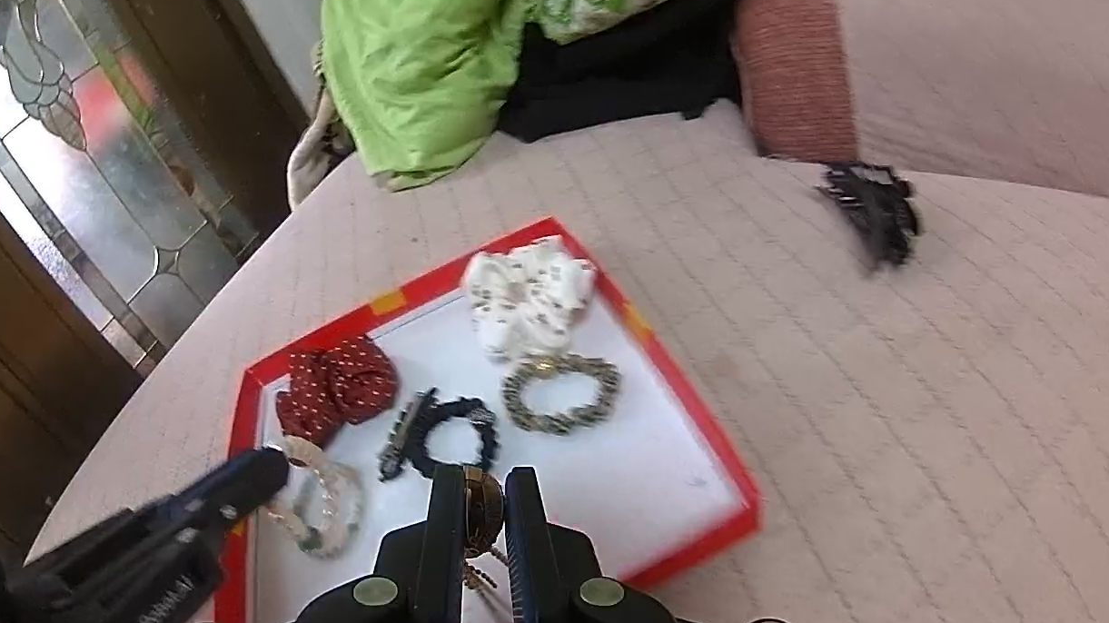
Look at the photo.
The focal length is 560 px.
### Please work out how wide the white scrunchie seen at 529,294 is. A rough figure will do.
About 8 cm, judging by the image.

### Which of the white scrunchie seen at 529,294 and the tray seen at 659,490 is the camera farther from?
Farther: the white scrunchie

